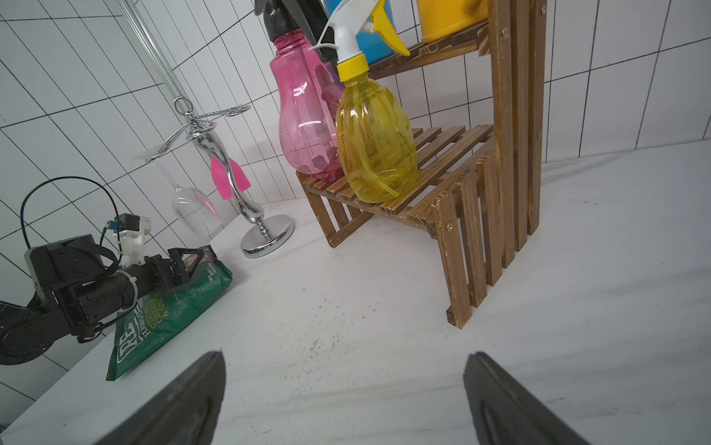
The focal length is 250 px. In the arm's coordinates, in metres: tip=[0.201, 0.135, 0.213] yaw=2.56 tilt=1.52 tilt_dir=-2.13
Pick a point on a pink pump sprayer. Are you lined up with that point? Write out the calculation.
Pink pump sprayer: at (304, 115)
Going straight down, the gripper lands: below the picture
Error right in the picture ≈ -0.047 m
Error up in the picture ≈ 0.322 m
Picture right, in the arm's axes = (cos(yaw), sin(yaw)) = (cos(2.56), sin(2.56)) = (-0.836, 0.549)
Picture up, in the arm's axes = (-sin(yaw), cos(yaw)) = (-0.549, -0.836)
Move = error right * picture right + error up * picture up = -0.047 * (-0.836, 0.549) + 0.322 * (-0.549, -0.836) = (-0.137, -0.295) m
Goal = tip + move = (0.201, 0.135) + (-0.137, -0.295) = (0.064, -0.160) m
Distance to move = sqrt((-0.137)^2 + (-0.295)^2) = 0.325 m
Lined up (within 0.02 m)? 0.325 >= 0.02, so no
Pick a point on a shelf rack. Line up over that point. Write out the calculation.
Shelf rack: at (504, 115)
Going straight down, the gripper lands: below the picture
Error right in the picture ≈ 0.164 m
Error up in the picture ≈ 0.207 m
Picture right, in the arm's axes = (cos(yaw), sin(yaw)) = (cos(2.56), sin(2.56)) = (-0.836, 0.549)
Picture up, in the arm's axes = (-sin(yaw), cos(yaw)) = (-0.549, -0.836)
Move = error right * picture right + error up * picture up = 0.164 * (-0.836, 0.549) + 0.207 * (-0.549, -0.836) = (-0.251, -0.083) m
Goal = tip + move = (0.201, 0.135) + (-0.251, -0.083) = (-0.050, 0.052) m
Distance to move = sqrt((-0.251)^2 + (-0.083)^2) = 0.264 m
Already lined up (within 0.02 m)? 0.264 >= 0.02, so no
